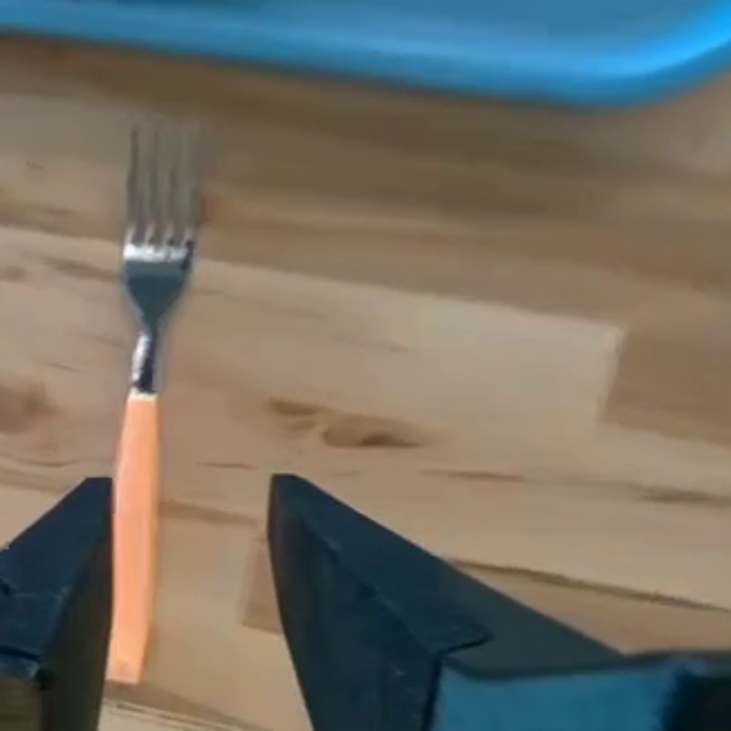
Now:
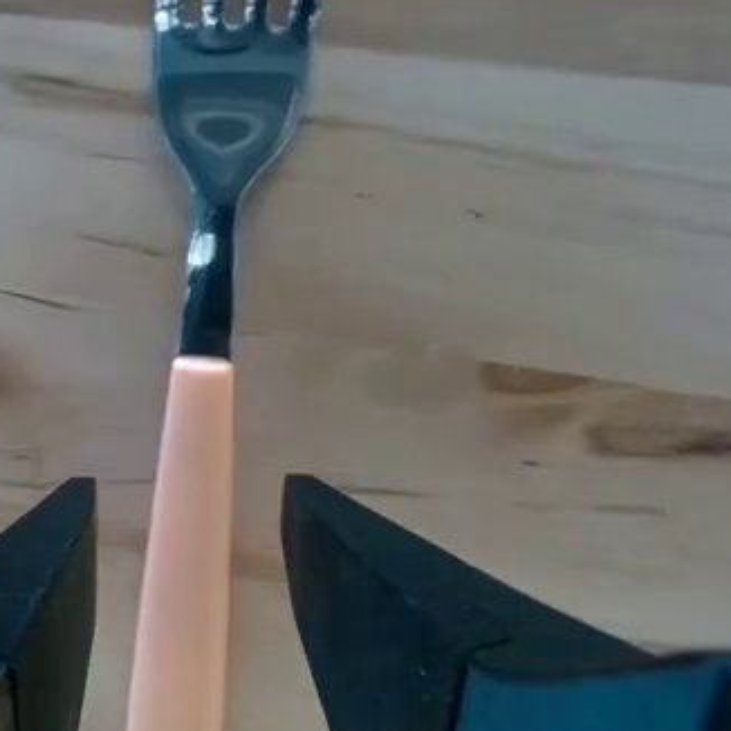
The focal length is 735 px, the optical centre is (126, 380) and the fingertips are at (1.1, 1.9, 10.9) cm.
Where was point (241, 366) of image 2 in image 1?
[161, 399]
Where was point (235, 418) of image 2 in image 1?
[159, 426]
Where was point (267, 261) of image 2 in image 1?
[173, 350]
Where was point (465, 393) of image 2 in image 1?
[265, 414]
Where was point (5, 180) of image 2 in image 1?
[48, 308]
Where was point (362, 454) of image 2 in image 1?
[218, 445]
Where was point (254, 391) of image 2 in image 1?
[168, 412]
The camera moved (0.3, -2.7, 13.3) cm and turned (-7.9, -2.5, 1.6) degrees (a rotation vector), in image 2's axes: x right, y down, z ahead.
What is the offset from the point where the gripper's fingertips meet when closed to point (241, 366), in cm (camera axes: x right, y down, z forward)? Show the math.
Same point in image 1: (161, 399)
Lens distortion: small
With the camera's turn undone = (161, 399) rotated by (7.9, 2.5, -1.6) degrees = (193, 296)
Parallax in y = 296 - 366 = -70 px
Pixels from centre = 296 - 380 = -84 px
Depth = (focal length * move down - pixels from centre * move ahead) / parallax = (735 * (-2.7) - (-84) * 13.3) / (-70) = (-1984.5 - (-1117.2)) / (-70) = -867.3 / (-70) = 12.4 cm
Right of the camera = (x - centre x) * depth / focal length = (241 - 126) * 12.4 / 735 = 1.9 cm
Down from the camera = (y - centre y) * depth / focal length = (366 - 380) * 12.4 / 735 = -0.2 cm
From the fingertips = (right, down, depth) - fingertips = (1.9, -0.2, 12.4) - (1.1, 1.9, 10.9) = (0.8, -2.1, 1.5) cm
Would the fingertips close on that exact spot? no
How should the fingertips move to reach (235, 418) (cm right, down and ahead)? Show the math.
Same point in image 1: (159, 426)
Lens distortion: small
With the camera's turn undone = (159, 426) rotated by (7.9, 2.5, -1.6) degrees = (191, 323)
Parallax in y = 323 - 418 = -95 px
Pixels from centre = 323 - 380 = -57 px
Depth = (focal length * move down - pixels from centre * move ahead) / parallax = (735 * (-2.7) - (-57) * 13.3) / (-95) = (-1984.5 - (-758.1)) / (-95) = -1226.4 / (-95) = 12.9 cm
Right of the camera = (x - centre x) * depth / focal length = (235 - 126) * 12.9 / 735 = 1.9 cm
Down from the camera = (y - centre y) * depth / focal length = (418 - 380) * 12.9 / 735 = 0.7 cm
From the fingertips = (right, down, depth) - fingertips = (1.9, 0.7, 12.9) - (1.1, 1.9, 10.9) = (0.8, -1.2, 2.0) cm
Would the fingertips close on that exact spot? no
